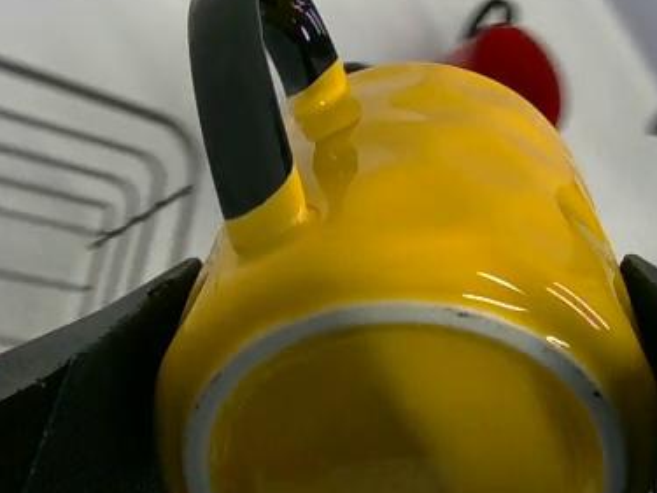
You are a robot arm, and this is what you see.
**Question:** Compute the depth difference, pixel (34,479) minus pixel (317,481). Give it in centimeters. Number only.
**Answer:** -2.0

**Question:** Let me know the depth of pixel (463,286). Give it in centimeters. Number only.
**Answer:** 9.1

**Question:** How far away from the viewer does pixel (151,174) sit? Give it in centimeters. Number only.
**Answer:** 41.8

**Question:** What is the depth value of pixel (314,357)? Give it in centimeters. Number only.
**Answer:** 9.8

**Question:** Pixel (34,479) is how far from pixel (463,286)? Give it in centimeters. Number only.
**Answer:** 5.7

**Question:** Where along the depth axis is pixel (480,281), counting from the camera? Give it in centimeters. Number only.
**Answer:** 9.2

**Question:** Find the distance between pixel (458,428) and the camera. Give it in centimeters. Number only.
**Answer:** 10.1

